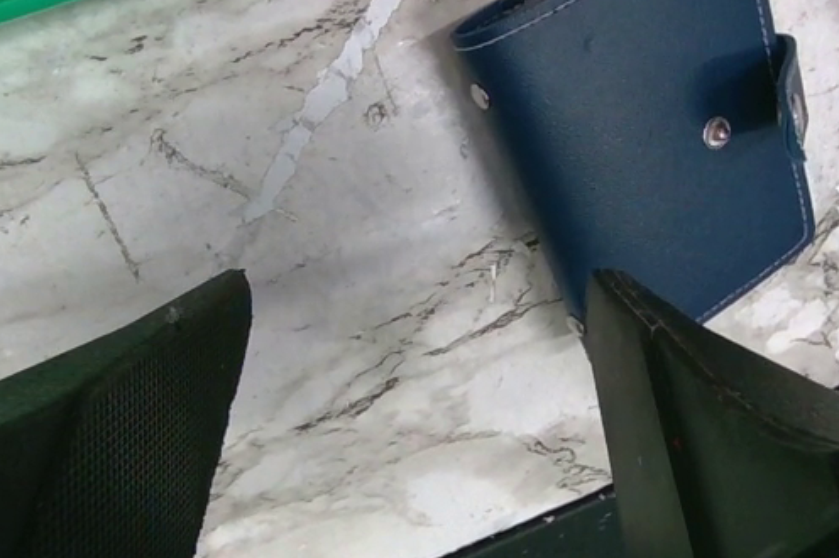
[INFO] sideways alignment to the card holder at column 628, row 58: Right by 4.9 cm.
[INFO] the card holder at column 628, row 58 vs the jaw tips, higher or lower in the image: Higher.
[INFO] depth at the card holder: 17.4 cm.
